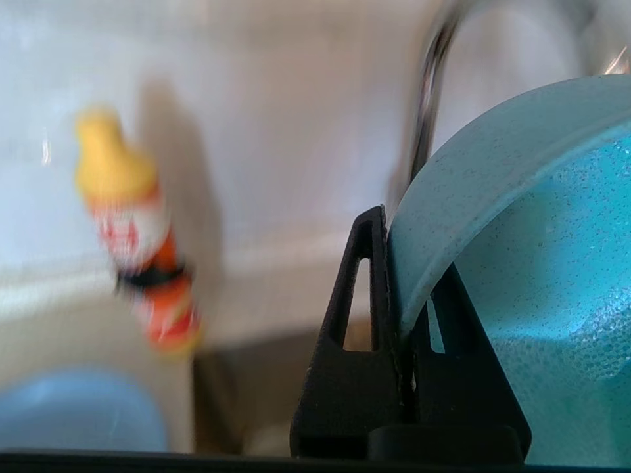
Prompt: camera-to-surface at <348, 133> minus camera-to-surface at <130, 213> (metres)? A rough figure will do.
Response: 0.15 m

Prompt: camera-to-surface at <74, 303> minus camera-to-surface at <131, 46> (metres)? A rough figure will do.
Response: 0.11 m

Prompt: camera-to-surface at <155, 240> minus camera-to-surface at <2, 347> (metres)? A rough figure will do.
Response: -0.09 m

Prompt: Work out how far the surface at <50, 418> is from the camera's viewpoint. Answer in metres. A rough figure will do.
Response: 0.39 m

